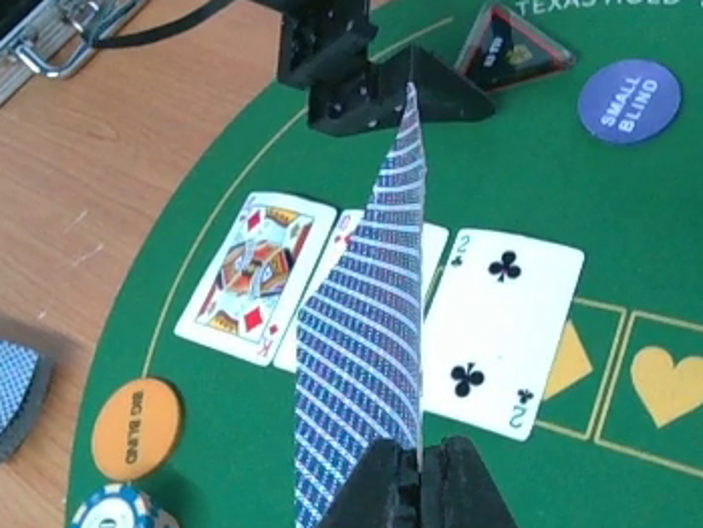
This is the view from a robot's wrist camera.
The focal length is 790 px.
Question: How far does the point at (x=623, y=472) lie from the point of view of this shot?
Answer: Maybe 11.5 inches.

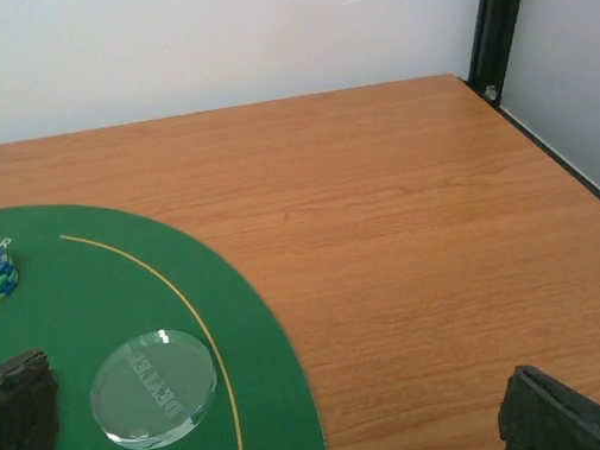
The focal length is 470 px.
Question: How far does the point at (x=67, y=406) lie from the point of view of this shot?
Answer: Maybe 8.8 inches.

